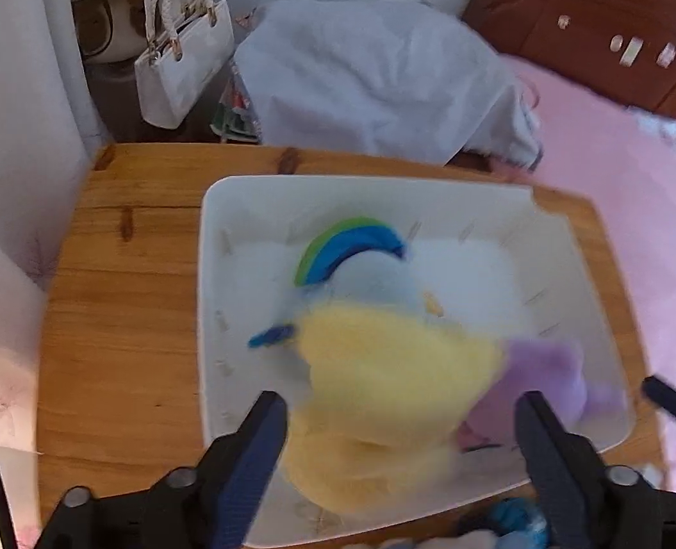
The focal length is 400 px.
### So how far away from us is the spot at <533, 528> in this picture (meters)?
~0.208 metres

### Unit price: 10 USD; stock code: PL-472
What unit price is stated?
The stated unit price is 10 USD.

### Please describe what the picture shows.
The picture shows a white container holding yellow, purple and rainbow-coloured plush items on a wooden table, with dark gripper fingers in the foreground and a white handbag, a draped pale cloth and a pink surface behind.

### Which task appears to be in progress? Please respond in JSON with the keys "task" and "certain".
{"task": "moving soft toys into or out of a white container", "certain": false}

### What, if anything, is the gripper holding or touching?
The gripper does not clearly appear to be holding anything, although a blurred yellow plush item lies between and just beyond its fingers.

